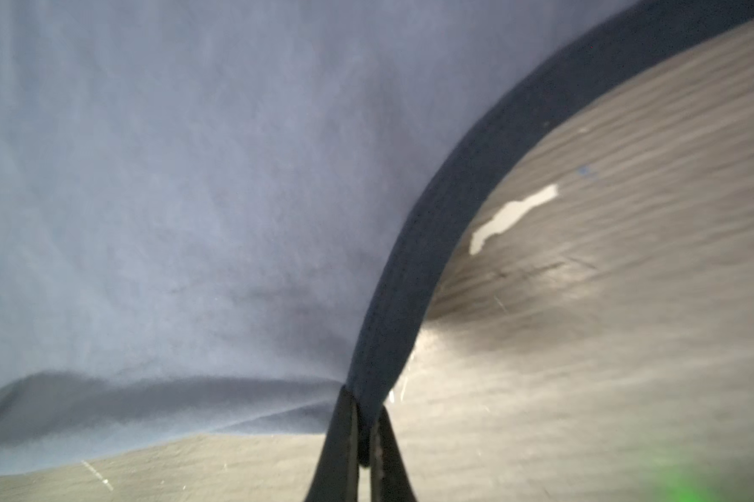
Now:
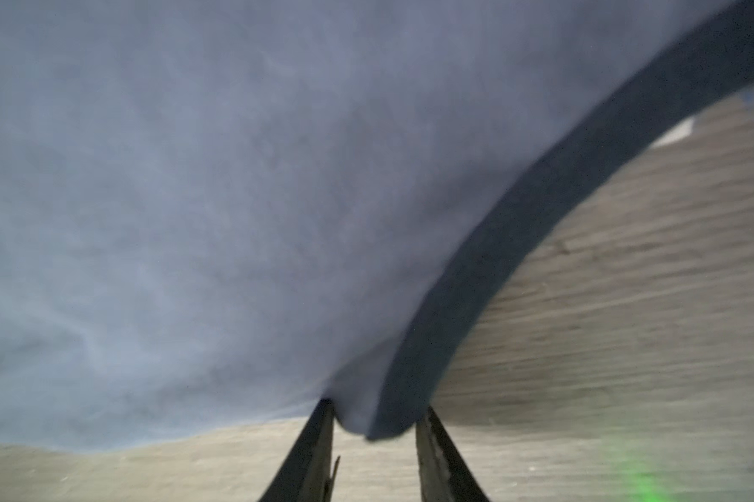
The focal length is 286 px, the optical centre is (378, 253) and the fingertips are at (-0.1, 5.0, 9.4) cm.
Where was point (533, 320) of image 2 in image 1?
[495, 324]
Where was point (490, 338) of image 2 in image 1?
[468, 341]
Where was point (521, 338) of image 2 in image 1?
[490, 339]
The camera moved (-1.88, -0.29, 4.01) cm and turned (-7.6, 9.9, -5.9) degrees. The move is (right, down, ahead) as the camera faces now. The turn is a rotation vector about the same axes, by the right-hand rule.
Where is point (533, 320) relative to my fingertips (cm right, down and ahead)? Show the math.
Match in image 1: (495, 324)
Lens distortion: small
Without the rotation = (495, 324) rotated by (7.6, -9.9, 5.9) degrees = (433, 291)
Parallax in x = 433 - 533 = -100 px
Pixels from centre = 433 - 378 = 55 px
Depth = (focal length · move right - pixels from centre · move ahead) / parallax = (286 · (-1.88) - 55 · 4.01) / (-100) = (-537.68 - 220.55) / (-100) = -758.23 / (-100) = 7.6 cm
Right of the camera = (x - centre x) · depth / focal length = (533 - 378) · 7.6 / 286 = 4.1 cm
Down from the camera = (y - centre y) · depth / focal length = (320 - 253) · 7.6 / 286 = 1.8 cm
From the fingertips = (right, down, depth) - fingertips = (4.1, 1.8, 7.6) - (-0.1, 5.0, 9.4) = (4.2, -3.2, -1.8) cm
Between the fingers? no
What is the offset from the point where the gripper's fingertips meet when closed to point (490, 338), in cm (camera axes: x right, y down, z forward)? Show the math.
Match in image 1: (468, 341)
Lens distortion: small
Without the rotation = (468, 341) rotated by (7.6, -9.9, 5.9) degrees = (407, 304)
Parallax in x = 407 - 490 = -83 px
Pixels from centre = 407 - 378 = 29 px
Depth = (focal length · move right - pixels from centre · move ahead) / parallax = (286 · (-1.88) - 29 · 4.01) / (-83) = (-537.68 - 116.29) / (-83) = -653.97 / (-83) = 7.9 cm
Right of the camera = (x - centre x) · depth / focal length = (490 - 378) · 7.9 / 286 = 3.1 cm
Down from the camera = (y - centre y) · depth / focal length = (338 - 253) · 7.9 / 286 = 2.3 cm
From the fingertips = (right, down, depth) - fingertips = (3.1, 2.3, 7.9) - (-0.1, 5.0, 9.4) = (3.2, -2.7, -1.5) cm
Between the fingers? no
